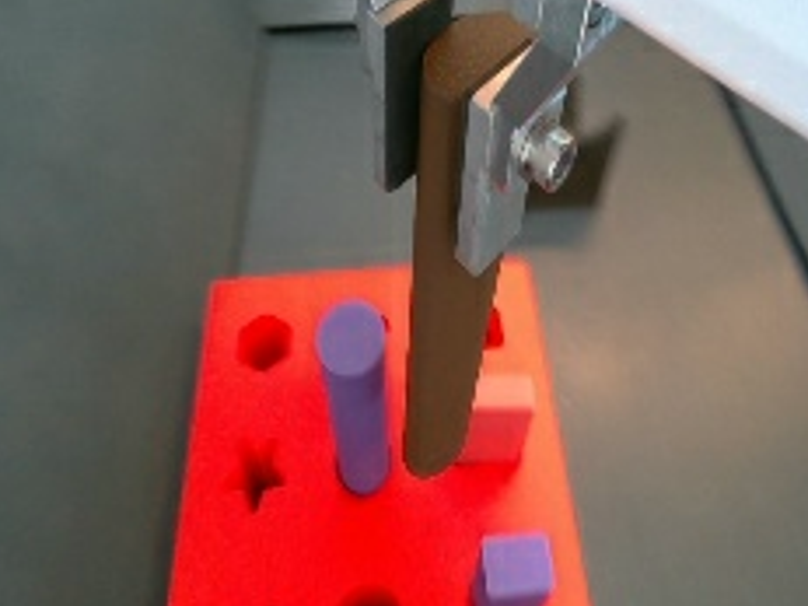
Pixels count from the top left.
Before the grasp: does the purple cylinder fit within a 5.9cm grip aperture? (yes/no)
Yes
What's the biggest dimension of the purple cylinder? Use a full sentence.
Physically, the purple cylinder is about 9.9cm in length.
